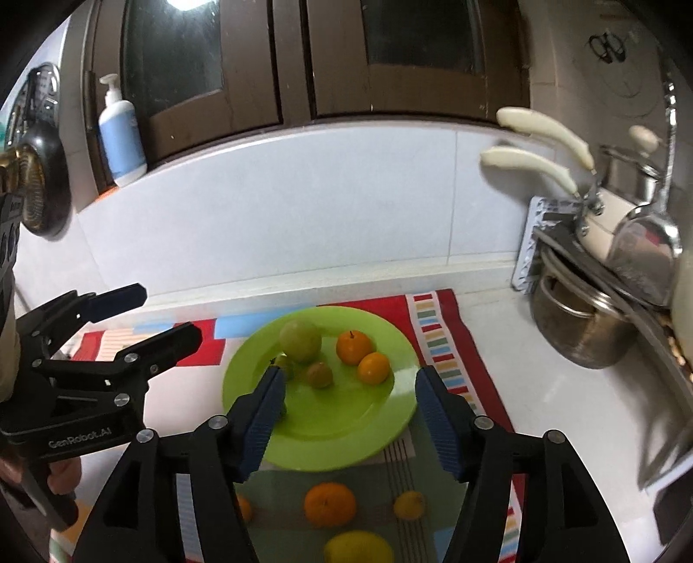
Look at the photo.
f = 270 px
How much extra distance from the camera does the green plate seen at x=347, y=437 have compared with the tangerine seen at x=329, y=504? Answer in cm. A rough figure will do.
7 cm
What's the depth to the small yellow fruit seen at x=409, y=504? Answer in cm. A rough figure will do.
16 cm
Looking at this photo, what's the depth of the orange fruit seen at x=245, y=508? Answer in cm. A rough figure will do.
16 cm
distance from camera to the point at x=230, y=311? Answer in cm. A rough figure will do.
38 cm
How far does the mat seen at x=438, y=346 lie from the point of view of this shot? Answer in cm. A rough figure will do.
32 cm
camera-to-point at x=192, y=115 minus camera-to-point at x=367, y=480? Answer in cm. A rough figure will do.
7 cm
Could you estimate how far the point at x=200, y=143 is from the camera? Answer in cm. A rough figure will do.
30 cm
